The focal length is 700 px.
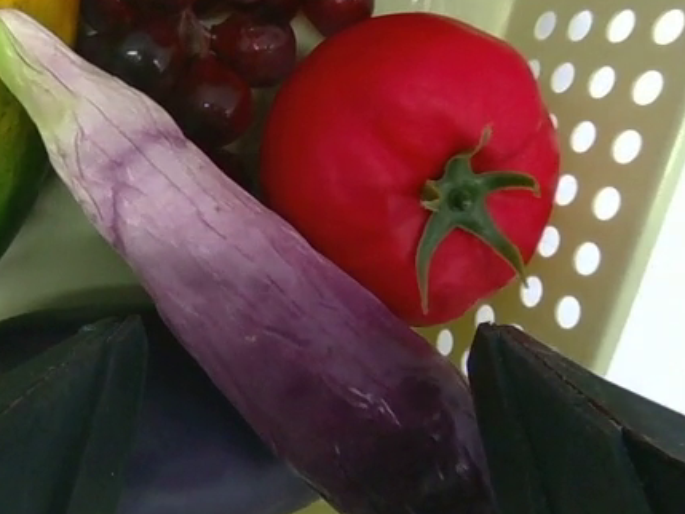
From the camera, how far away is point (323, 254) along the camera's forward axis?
16.8 centimetres

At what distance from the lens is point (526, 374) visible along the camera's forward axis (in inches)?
4.42

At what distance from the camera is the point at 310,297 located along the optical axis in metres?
0.15

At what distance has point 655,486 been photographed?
0.07 m

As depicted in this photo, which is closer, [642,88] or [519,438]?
[519,438]

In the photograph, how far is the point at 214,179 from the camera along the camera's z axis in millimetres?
147

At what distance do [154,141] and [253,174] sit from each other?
55mm

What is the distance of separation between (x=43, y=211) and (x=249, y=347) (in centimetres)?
9.0

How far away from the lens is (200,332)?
5.75 inches

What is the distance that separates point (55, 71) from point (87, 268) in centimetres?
8.7

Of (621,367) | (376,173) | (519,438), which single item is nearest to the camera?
(519,438)

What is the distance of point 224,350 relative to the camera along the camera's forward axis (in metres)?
0.15

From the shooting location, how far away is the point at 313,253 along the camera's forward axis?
156 mm

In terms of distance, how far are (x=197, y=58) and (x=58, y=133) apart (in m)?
0.05

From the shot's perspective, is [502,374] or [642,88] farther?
[642,88]

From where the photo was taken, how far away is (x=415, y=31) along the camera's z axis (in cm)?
16.0

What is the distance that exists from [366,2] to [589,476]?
137mm

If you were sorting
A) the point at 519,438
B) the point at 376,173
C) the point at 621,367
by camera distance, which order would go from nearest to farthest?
1. the point at 519,438
2. the point at 376,173
3. the point at 621,367

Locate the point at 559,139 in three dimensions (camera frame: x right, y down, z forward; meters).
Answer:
(0.061, -0.033, 0.197)

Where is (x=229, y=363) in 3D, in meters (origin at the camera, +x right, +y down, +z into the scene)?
(-0.024, 0.023, 0.147)

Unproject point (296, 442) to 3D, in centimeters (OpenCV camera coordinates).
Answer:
(-1.0, 4.0, 14.9)

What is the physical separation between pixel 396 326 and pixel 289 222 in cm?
3.6

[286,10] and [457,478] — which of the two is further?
[286,10]
